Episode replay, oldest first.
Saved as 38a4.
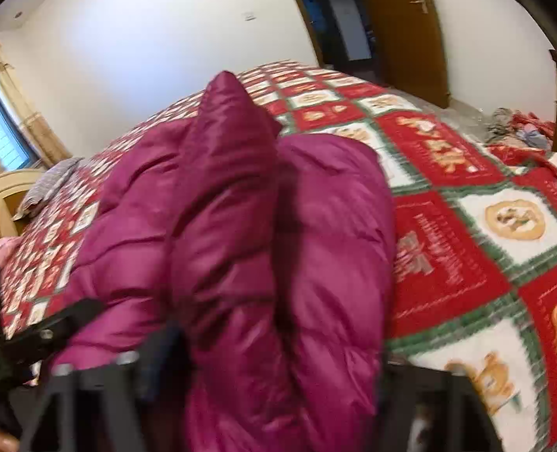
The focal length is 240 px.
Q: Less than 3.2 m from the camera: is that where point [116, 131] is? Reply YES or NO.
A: YES
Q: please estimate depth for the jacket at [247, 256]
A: I'd say 0.082 m.
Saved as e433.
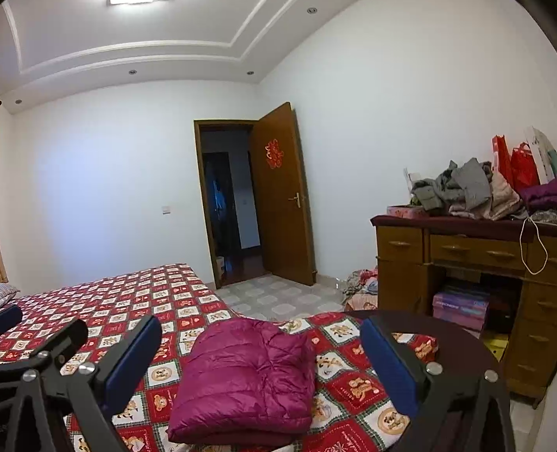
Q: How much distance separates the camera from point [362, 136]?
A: Approximately 1.729 m.
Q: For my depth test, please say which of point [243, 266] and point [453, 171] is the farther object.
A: Point [243, 266] is the more distant one.
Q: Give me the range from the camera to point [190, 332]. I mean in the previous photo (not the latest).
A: I'd say 0.074 m.
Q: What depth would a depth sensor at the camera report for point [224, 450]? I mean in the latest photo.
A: Depth: 0.211 m.
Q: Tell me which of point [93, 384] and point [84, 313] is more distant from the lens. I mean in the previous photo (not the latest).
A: It would be point [84, 313].
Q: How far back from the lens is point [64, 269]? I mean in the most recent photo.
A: Somewhere near 1.763 m.
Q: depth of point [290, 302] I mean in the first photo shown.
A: About 0.089 m from the camera.
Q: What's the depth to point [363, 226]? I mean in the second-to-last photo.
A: It's roughly 0.107 m from the lens.
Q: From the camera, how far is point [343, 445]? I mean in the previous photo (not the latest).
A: About 0.057 m from the camera.
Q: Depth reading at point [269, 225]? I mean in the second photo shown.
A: Approximately 3.061 m.
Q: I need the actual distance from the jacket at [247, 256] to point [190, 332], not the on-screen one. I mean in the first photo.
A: ~0.034 m
